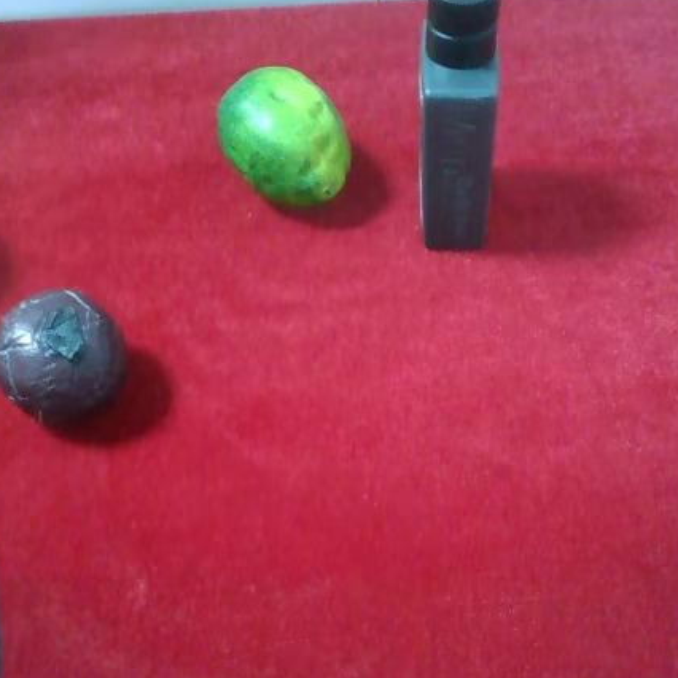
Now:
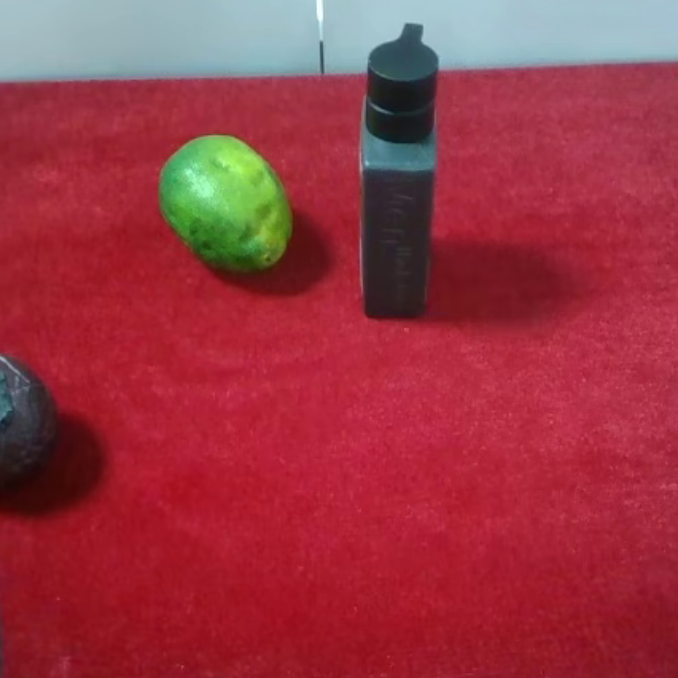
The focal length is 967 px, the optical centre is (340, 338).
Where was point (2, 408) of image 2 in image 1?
[74, 342]
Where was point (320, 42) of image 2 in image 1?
out of view
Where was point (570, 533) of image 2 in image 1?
[634, 462]
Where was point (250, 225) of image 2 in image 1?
[309, 157]
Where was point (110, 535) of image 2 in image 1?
[180, 464]
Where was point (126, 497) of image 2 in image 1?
[194, 428]
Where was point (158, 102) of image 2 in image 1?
[213, 35]
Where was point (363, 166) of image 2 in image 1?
[423, 94]
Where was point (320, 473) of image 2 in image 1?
[383, 404]
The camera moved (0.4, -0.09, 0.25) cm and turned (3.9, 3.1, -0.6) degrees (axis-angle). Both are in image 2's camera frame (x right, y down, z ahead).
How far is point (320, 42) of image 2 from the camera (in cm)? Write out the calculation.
Match in image 1: out of view, so can't triangulate
Depth: about 66.1 cm
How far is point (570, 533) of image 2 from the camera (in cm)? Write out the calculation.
Match in image 1: (634, 462)
Lens distortion: small
With the camera's turn undone = (634, 462) rotated by (-3.9, -3.1, 0.6) degrees = (579, 530)
Parallax in x = 579 - 570 = 9 px, too small to triangulate
Depth: about 42.8 cm
